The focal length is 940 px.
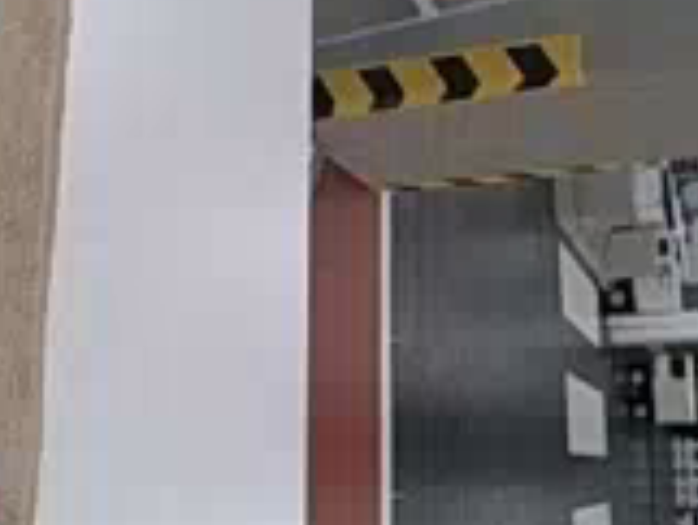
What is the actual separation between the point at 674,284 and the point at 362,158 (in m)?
7.163

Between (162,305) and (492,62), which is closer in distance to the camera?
(162,305)

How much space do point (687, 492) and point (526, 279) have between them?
29.486 feet

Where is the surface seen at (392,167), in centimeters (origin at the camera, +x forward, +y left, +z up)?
(286.6, -13.1, 29.2)

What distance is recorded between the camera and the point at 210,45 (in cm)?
52.1

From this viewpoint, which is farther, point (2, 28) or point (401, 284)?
point (401, 284)

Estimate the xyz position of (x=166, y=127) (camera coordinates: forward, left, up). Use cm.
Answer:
(47.7, 9.3, 6.9)

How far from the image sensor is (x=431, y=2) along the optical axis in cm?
219.0

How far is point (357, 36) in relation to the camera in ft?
7.732

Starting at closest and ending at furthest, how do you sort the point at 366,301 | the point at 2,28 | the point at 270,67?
the point at 2,28, the point at 270,67, the point at 366,301

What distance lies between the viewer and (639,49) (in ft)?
6.961

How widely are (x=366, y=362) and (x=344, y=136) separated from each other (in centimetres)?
86.7

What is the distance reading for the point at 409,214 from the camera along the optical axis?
3.728m

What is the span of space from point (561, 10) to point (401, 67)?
0.408 m

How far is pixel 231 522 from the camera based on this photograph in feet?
1.663

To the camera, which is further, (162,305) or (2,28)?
(162,305)

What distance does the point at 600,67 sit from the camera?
216.6 centimetres

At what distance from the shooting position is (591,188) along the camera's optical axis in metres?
7.086

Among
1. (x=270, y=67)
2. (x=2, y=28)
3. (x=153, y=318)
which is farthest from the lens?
(x=270, y=67)

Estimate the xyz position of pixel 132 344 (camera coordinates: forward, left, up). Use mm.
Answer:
(436, 100, -38)

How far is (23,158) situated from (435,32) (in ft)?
6.688

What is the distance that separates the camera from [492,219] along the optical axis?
496.0 cm

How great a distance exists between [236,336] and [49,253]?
0.537 ft
